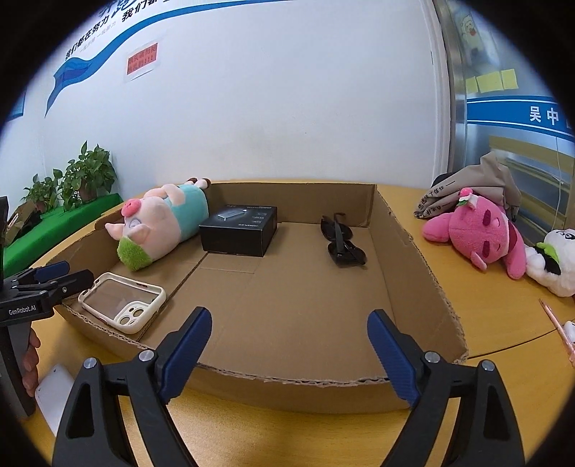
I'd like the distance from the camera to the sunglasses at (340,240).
31.0 cm
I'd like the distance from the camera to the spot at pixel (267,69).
67.1 cm
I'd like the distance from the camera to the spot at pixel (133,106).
77.0 cm
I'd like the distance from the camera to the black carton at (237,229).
30.5 cm
